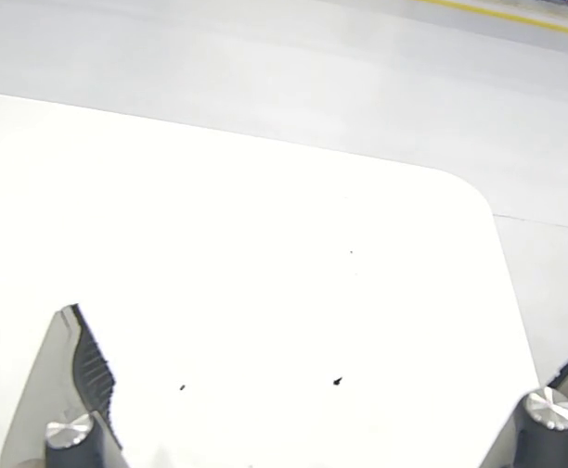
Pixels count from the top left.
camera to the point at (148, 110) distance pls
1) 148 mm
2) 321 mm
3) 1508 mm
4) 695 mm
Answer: 3
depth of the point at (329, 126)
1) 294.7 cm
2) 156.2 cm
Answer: 2
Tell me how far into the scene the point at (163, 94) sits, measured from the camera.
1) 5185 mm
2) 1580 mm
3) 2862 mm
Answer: 2
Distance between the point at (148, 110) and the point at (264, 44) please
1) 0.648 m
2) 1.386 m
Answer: 1
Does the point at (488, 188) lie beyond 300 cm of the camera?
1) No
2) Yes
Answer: 1
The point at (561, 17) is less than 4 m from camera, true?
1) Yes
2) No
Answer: 1
